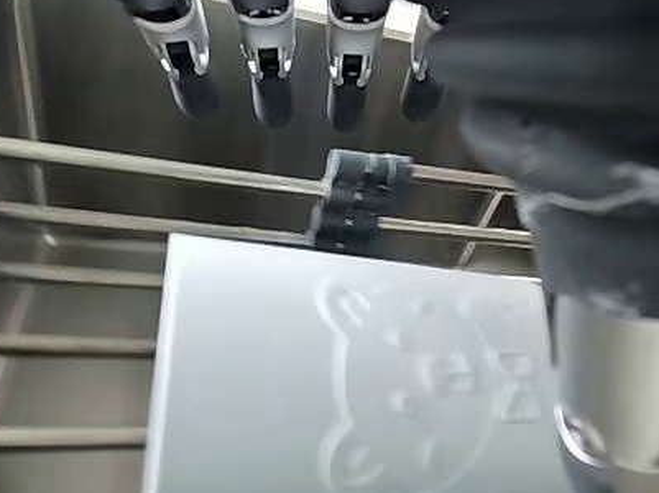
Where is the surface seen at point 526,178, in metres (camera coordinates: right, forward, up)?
(0.025, 0.062, 0.009)

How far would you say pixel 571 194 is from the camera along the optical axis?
58mm

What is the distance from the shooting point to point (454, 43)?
6.1 centimetres

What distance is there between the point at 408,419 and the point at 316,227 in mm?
125

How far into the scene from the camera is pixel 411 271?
143mm

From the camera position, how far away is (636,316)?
0.06m

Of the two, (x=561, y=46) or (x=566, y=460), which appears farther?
(x=566, y=460)

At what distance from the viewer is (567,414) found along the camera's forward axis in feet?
0.27

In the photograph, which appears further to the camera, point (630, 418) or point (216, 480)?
point (216, 480)

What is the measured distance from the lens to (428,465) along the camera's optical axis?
0.12 meters

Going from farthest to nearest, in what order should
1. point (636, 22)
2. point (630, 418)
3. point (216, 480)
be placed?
point (216, 480)
point (630, 418)
point (636, 22)

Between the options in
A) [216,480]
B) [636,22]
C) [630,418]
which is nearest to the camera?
[636,22]

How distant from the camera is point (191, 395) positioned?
108mm

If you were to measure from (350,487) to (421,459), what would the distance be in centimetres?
1.7

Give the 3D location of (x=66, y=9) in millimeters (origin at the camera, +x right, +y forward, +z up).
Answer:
(-154, 298, 140)

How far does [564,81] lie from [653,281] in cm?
2.7

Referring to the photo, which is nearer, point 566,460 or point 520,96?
point 520,96

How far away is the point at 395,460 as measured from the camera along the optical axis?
0.379ft

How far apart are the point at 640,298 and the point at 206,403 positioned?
0.08 meters

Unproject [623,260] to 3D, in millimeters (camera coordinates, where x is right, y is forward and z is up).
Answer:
(35, 60, -2)

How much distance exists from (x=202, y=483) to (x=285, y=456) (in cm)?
1.7

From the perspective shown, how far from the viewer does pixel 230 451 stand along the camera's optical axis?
10.8cm
